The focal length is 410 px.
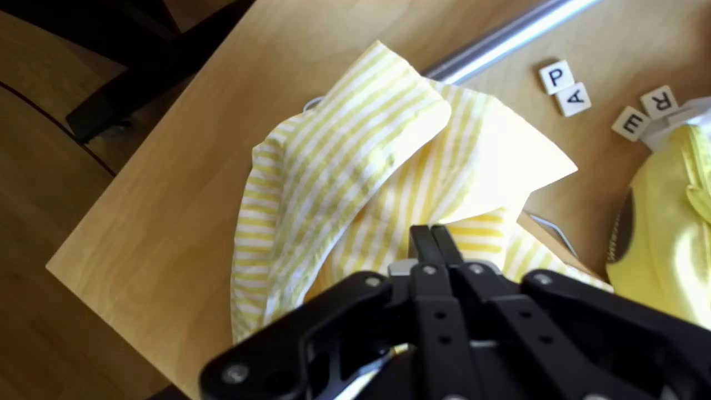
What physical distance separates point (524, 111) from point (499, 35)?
52 millimetres

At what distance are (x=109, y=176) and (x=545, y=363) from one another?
1280 mm

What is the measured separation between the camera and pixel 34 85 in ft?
3.727

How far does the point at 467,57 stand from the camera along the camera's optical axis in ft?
0.836

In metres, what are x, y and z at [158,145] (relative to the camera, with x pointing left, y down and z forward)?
(0.150, -0.043, 0.306)

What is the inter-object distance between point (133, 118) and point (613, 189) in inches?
45.91

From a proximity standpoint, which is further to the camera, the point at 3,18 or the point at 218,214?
the point at 3,18

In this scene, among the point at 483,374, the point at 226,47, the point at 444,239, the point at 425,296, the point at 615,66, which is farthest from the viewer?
the point at 226,47

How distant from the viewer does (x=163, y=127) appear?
0.306 m

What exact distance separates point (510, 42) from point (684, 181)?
0.122 metres

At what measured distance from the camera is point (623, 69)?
0.850ft

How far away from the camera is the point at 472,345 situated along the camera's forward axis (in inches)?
3.75

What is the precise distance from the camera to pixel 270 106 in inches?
11.61

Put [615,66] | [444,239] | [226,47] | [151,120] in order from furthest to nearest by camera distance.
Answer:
[151,120] → [226,47] → [615,66] → [444,239]

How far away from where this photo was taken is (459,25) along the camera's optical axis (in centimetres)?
27.5

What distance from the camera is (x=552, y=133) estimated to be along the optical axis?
0.267 metres

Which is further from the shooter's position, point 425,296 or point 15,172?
point 15,172

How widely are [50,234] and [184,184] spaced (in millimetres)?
1129

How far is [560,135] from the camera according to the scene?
0.872 ft

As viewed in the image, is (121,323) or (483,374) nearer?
(483,374)

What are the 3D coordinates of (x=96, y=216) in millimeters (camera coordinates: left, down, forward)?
(202, 11, 315)

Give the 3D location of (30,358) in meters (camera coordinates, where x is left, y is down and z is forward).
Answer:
(0.943, 0.449, 1.174)

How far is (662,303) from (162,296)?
1.064 ft
